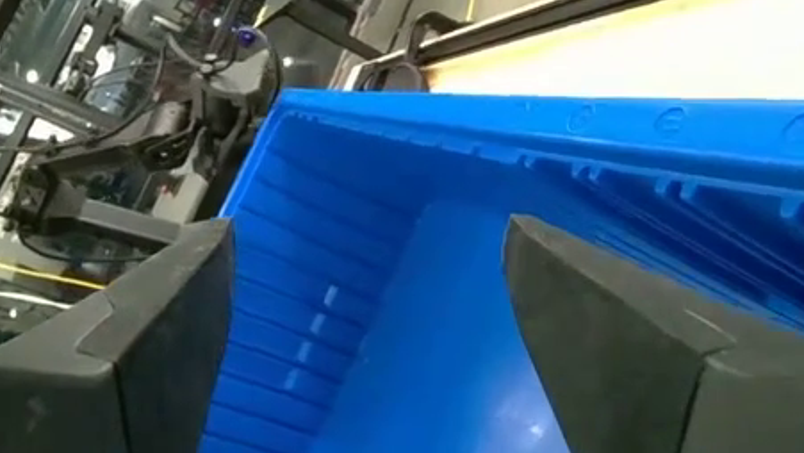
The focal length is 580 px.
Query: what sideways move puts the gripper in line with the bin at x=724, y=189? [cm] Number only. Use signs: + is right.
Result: 8.9
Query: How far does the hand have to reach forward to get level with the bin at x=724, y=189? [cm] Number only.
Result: 3.4
